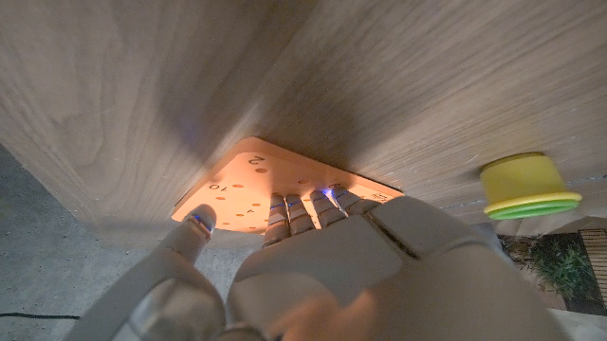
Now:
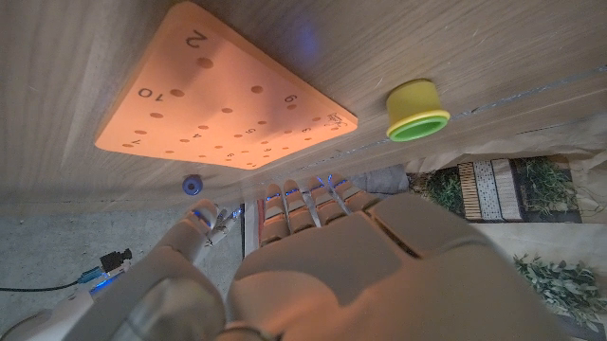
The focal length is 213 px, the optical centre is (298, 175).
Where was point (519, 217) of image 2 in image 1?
out of view
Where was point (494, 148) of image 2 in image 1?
out of view
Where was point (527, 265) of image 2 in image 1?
out of view
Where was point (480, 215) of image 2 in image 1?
out of view
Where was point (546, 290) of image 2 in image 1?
out of view
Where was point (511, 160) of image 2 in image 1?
out of view
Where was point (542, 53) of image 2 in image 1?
out of view
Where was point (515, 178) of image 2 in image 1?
out of view
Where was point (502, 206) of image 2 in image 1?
out of view
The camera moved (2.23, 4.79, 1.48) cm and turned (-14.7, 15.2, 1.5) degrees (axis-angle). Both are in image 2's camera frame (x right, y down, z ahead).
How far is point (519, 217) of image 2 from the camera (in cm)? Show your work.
In image 1: out of view, so can't triangulate
Estimated depth ≈ 42.8 cm
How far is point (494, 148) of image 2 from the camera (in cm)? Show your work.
In image 1: out of view, so can't triangulate
Estimated depth ≈ 46.2 cm
